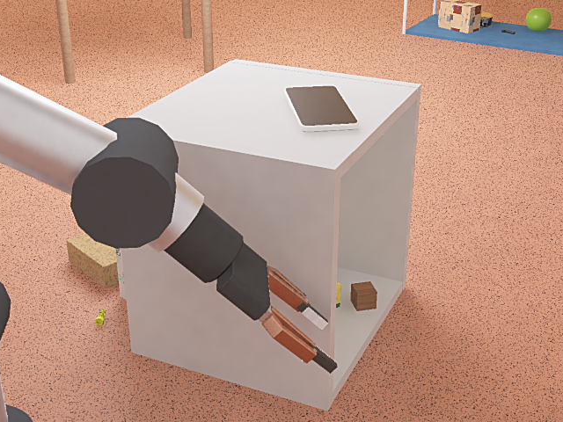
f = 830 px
The distance between the lens and the block at (363, 296) is 121 centimetres.
A straight line from the block at (363, 296) to the spot at (252, 185) would be 34 centimetres long.
The phone at (320, 109) sits 105 centimetres from the camera.
Measured from the camera, the closer of the spot at (16, 414) and the spot at (528, 299) is the spot at (16, 414).
